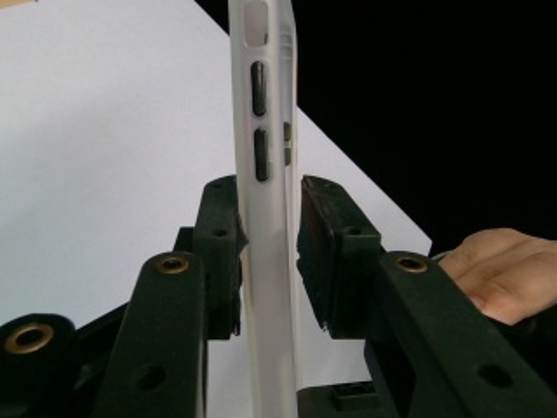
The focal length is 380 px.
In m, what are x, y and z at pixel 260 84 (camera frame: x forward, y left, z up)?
(0.089, 0.004, 0.029)

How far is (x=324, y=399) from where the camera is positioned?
4.94 inches

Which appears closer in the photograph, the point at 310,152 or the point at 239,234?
the point at 239,234

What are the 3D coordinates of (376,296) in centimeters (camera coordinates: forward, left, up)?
(8.3, -2.1, -1.9)

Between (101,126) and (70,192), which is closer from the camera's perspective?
(70,192)

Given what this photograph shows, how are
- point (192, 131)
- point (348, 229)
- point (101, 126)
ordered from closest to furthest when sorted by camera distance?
point (348, 229) < point (101, 126) < point (192, 131)

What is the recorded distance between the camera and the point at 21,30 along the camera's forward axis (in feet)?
1.02

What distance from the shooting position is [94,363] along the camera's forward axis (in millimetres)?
64

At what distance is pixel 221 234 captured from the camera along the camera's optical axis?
84 millimetres

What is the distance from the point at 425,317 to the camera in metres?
0.06

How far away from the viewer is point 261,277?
92 millimetres

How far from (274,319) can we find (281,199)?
1.17 inches

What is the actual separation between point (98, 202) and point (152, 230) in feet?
0.16

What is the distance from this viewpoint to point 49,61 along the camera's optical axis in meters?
0.32

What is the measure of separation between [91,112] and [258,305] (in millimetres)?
296

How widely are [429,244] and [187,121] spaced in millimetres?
359

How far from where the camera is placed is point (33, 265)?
24.2 centimetres
